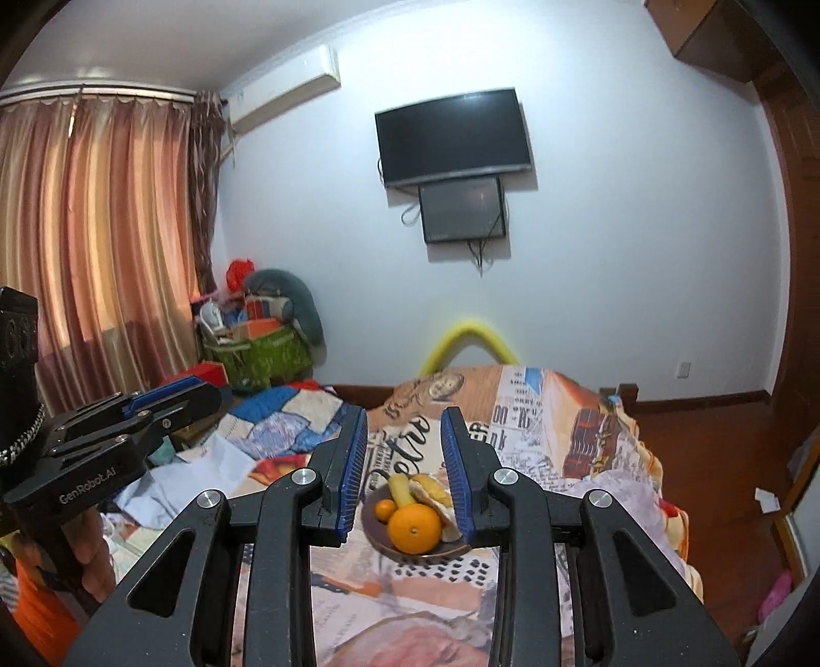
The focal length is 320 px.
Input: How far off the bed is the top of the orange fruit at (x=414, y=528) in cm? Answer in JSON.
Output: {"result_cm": 7.4}
